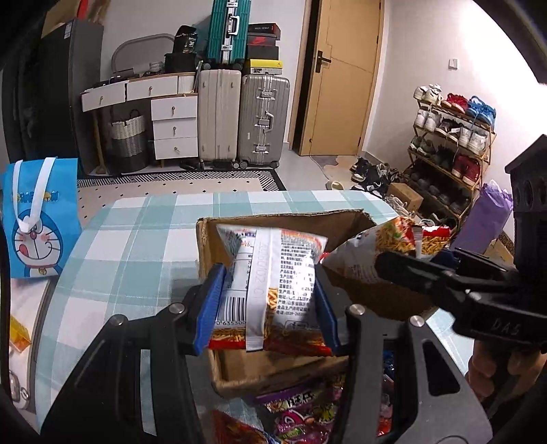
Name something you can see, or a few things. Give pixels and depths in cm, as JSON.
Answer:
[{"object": "table", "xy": [137, 239], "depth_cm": 37.7}]

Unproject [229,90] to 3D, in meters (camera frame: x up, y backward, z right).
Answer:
(1.122, -1.651, -0.342)

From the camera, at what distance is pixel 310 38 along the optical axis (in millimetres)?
1869

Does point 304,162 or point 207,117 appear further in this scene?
point 304,162

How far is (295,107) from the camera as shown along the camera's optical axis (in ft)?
7.97

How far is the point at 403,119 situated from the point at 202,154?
2.45 meters

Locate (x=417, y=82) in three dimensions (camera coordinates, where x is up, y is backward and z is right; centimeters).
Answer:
(157.9, -164.4, 180.4)

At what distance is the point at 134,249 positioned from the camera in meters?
0.35

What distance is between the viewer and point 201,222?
0.792 feet

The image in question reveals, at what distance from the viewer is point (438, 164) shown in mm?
1388

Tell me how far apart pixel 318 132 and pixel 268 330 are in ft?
9.37

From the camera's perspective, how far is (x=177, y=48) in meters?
1.35

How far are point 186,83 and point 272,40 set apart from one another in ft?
3.05

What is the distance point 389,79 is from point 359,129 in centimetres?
93.9

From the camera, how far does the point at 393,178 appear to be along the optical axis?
6.571 ft

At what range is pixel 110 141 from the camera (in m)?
1.78

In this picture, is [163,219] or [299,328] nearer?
[299,328]

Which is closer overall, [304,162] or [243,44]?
[243,44]
